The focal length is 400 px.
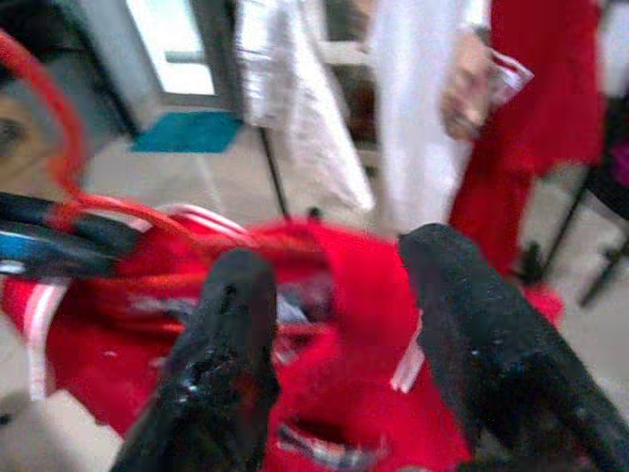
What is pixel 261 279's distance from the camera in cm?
8.6

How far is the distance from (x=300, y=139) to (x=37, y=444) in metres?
0.92

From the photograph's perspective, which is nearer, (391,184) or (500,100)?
(500,100)

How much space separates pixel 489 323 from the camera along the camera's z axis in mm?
61

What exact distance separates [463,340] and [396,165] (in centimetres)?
78.0

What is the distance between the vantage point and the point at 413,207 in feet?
2.80

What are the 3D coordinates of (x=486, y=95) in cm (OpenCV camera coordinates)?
(23.9, -18.8, 55.1)

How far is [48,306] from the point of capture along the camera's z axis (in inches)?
7.84

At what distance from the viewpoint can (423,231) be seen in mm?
96

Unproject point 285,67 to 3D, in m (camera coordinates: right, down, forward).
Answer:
(-0.057, -0.315, 0.765)

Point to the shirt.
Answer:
[334, 374]

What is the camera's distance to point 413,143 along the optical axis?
78.2cm

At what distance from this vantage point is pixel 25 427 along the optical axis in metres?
0.94

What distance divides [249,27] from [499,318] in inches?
29.54

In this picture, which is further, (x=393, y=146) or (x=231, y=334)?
(x=393, y=146)

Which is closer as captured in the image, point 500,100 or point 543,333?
point 543,333

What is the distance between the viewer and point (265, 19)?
699 mm
